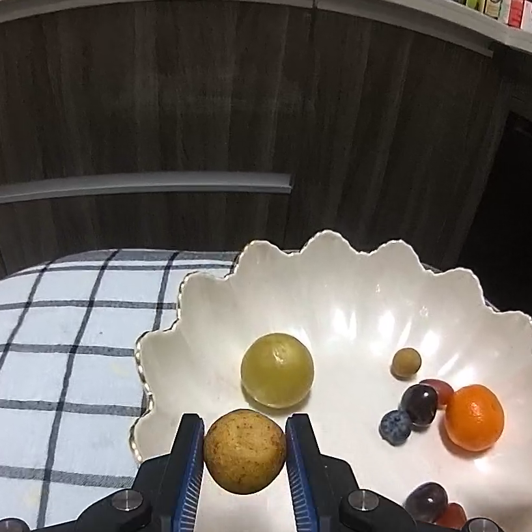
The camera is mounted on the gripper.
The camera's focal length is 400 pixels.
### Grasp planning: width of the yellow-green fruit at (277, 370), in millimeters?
46 millimeters.

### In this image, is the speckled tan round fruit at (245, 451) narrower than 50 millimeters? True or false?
True.

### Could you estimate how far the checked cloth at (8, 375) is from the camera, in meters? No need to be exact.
0.26 meters.

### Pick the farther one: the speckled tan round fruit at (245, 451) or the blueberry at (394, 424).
The blueberry.

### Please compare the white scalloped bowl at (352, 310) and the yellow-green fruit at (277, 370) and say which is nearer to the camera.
The yellow-green fruit.

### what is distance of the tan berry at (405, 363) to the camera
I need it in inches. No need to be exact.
11 inches.

